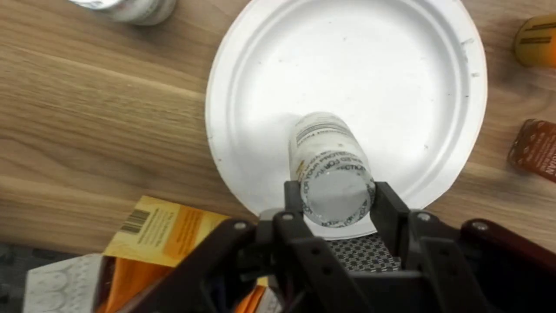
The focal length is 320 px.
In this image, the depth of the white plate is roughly 9.9 inches.
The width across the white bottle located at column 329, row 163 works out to 1.4 inches.
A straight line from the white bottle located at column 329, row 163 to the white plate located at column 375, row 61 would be 5.2 inches long.
